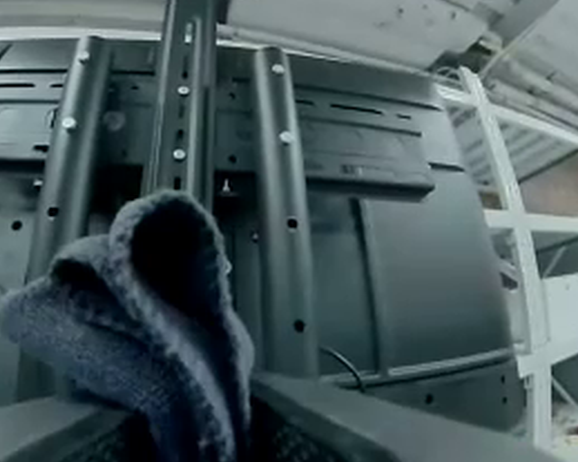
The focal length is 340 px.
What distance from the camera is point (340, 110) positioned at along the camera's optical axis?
1.429 feet

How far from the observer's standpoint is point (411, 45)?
1.69 metres

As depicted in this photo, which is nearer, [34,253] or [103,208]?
[34,253]

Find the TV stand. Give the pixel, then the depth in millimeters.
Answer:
(193, 97), 368 millimeters

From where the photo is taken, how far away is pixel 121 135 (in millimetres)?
331

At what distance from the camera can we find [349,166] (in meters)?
0.41

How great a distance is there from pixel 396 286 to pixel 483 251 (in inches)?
7.88

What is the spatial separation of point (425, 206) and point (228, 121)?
339 millimetres

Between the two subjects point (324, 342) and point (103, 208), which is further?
point (324, 342)

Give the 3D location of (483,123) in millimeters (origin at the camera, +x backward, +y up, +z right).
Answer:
(-1060, 337, 649)

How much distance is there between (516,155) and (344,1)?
3.408 ft

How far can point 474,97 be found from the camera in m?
1.09

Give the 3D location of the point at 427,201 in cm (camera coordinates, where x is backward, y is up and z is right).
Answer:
(-54.7, 4.4, 22.3)

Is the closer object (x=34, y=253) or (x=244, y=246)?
(x=34, y=253)

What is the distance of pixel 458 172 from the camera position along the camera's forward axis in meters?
0.60

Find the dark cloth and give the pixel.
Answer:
(141, 297)

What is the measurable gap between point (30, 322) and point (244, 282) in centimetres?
30.1

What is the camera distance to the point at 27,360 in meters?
0.20

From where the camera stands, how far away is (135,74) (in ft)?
1.56
